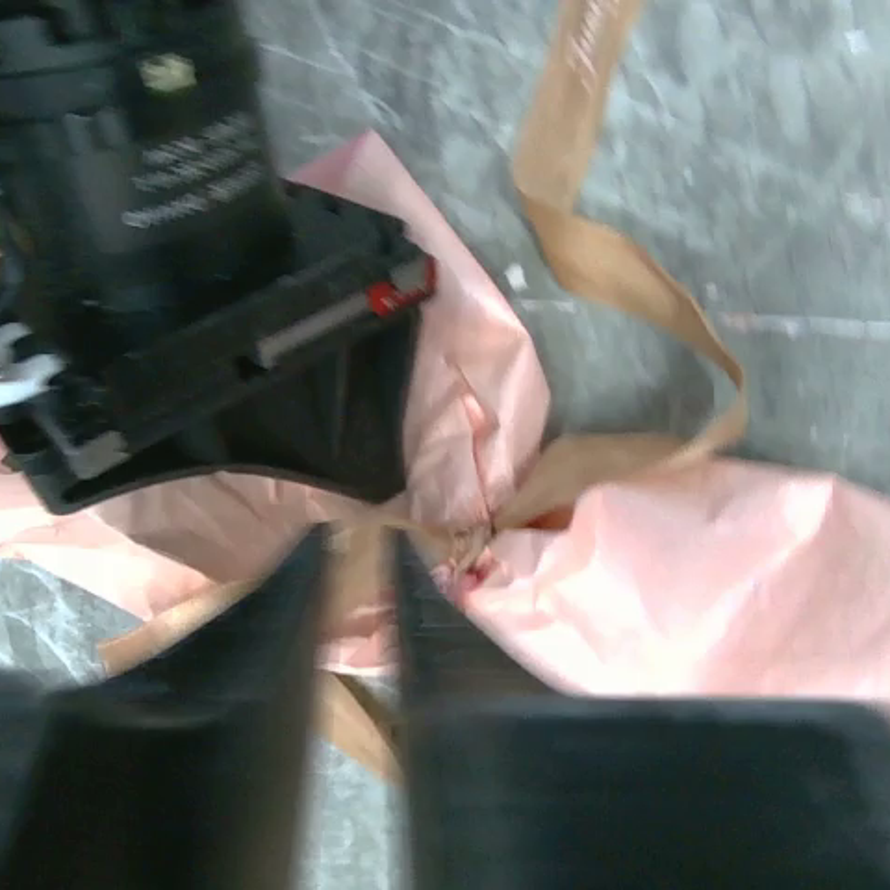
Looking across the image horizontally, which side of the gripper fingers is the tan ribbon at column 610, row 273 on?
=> right
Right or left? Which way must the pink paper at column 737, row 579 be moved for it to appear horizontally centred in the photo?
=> left
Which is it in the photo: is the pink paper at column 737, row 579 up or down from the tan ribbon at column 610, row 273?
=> down
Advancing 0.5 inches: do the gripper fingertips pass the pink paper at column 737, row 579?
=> No
